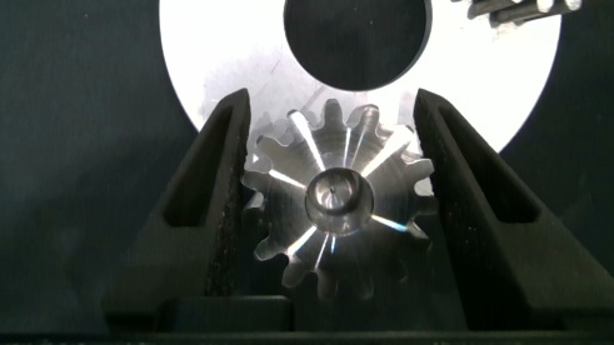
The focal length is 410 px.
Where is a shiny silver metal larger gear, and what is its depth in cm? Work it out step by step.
Pixel: (340, 183)
Endpoints: (325, 103), (359, 297)
Apparent size = √((359 - 325)² + (297 - 103)²) = 197 px
Actual size ≈ 4.7 cm
Depth = focal length × actual size / apparent size = 410 × 4.7 / 197 = 9.8 cm
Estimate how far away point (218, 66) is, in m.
0.140
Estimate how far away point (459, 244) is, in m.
0.088
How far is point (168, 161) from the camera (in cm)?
15.2
